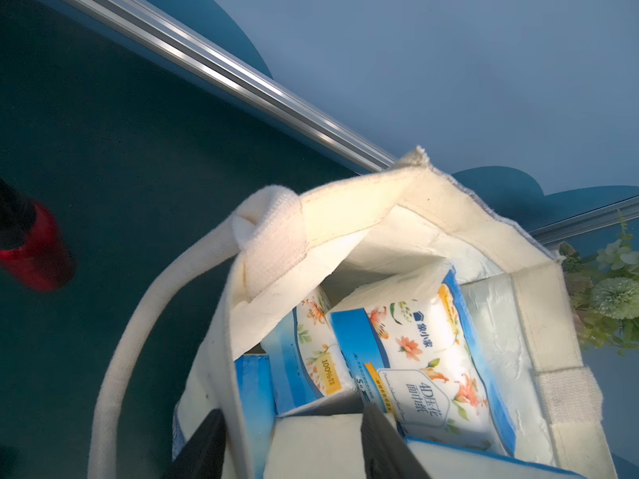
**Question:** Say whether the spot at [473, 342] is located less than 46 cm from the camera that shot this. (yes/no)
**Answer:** yes

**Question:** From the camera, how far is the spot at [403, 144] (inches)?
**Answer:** about 20.0 in

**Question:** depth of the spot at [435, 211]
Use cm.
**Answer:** about 17.2 cm

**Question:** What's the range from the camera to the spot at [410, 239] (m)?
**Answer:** about 0.195 m

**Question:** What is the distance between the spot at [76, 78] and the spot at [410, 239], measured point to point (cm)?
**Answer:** about 41.0 cm

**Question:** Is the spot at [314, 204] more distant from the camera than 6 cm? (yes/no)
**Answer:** yes

